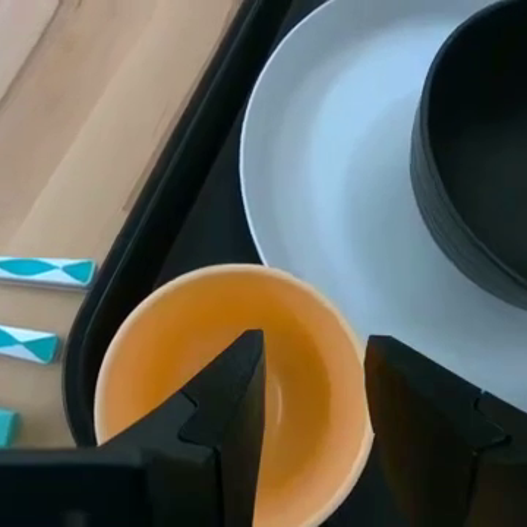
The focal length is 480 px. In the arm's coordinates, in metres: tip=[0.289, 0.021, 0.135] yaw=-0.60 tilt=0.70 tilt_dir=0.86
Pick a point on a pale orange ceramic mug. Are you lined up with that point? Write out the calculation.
Pale orange ceramic mug: at (221, 300)
Going straight down, the gripper lands at: (272, 396)
Offset right in the image ≈ -0.024 m
Offset up in the image ≈ 0.027 m
Image right, in the arm's axes = (cos(yaw), sin(yaw)) = (cos(-0.60), sin(-0.60)) = (0.825, -0.565)
Image up, in the arm's axes = (-sin(yaw), cos(yaw)) = (0.565, 0.825)
Move = offset right × image right + offset up × image up = -0.024 × (0.825, -0.565) + 0.027 × (0.565, 0.825) = (-0.005, 0.036) m
Target = tip + move = (0.289, 0.021) + (-0.005, 0.036) = (0.284, 0.057) m
Distance to move = √((-0.005)² + 0.036²) = 0.036 m
Lined up (within 0.02 m)? 0.036 ≥ 0.02, so no
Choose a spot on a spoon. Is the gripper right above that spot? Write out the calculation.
Spoon: at (40, 271)
Going straight down, the gripper lands at: (272, 396)
Offset right in the image ≈ -0.116 m
Offset up in the image ≈ 0.059 m
Image right, in the arm's axes = (cos(yaw), sin(yaw)) = (cos(-0.60), sin(-0.60)) = (0.825, -0.565)
Image up, in the arm's axes = (-sin(yaw), cos(yaw)) = (0.565, 0.825)
Move = offset right × image right + offset up × image up = -0.116 × (0.825, -0.565) + 0.059 × (0.565, 0.825) = (-0.062, 0.114) m
Target = tip + move = (0.289, 0.021) + (-0.062, 0.114) = (0.227, 0.135) m
Distance to move = √((-0.062)² + 0.114²) = 0.130 m
Lined up (within 0.02 m)? 0.130 ≥ 0.02, so no
